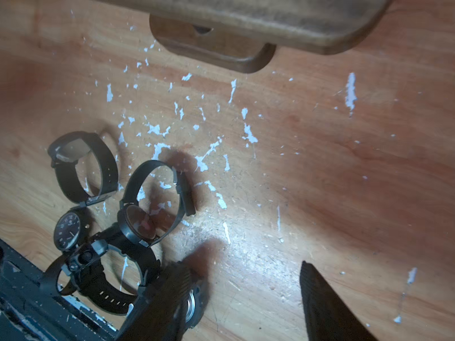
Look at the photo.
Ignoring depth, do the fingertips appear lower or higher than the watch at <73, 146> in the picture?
Lower
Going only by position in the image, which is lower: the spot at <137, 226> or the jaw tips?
The jaw tips
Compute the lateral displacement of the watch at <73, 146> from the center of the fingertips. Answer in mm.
Left 182 mm
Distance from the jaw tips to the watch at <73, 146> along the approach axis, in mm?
Approx. 123 mm
